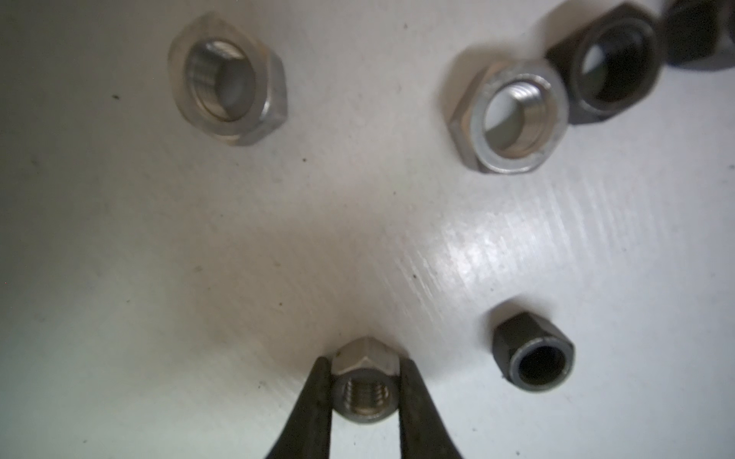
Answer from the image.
The larger silver nut at pixel 199,75 from the small black nut at pixel 513,337, distance, in inches? Reply in plain English.
Answer: The small black nut at pixel 513,337 lies at a distance from the larger silver nut at pixel 199,75 of about 4.4 inches.
Compute the depth of the small silver nut at pixel 364,371 in camera coordinates. (in inches) Reply in plain English.
Answer: The small silver nut at pixel 364,371 lies at roughly 3.3 inches from the camera.
Is the small black nut at pixel 513,337 out past 5 inches from the camera? (Y/N)
Answer: N
Estimate the distance between the camera and the point at 504,422. (in inches) Reply in plain English.
Answer: Seen from the camera, the point at 504,422 lies at a depth of 4.0 inches.
Estimate how far from the lens the larger silver nut at pixel 199,75 is. (in inches) Reply in plain English.
Answer: Measured from the camera, the larger silver nut at pixel 199,75 is 2.5 inches away.
Which is further into the scene, the point at 174,444 or the point at 289,79? Reply in plain English.
Answer: Between the point at 174,444 and the point at 289,79, the one lying at greater depth is the point at 174,444.
Where along the depth axis is the point at 452,297, counting from the camera, in inches? Reply in plain English.
Answer: The point at 452,297 lies at roughly 3.4 inches from the camera.
how far away is the point at 131,257 from the camera in this shot
(in inches) Reply in plain English.
Answer: In camera coordinates, the point at 131,257 has a depth of 3.3 inches.
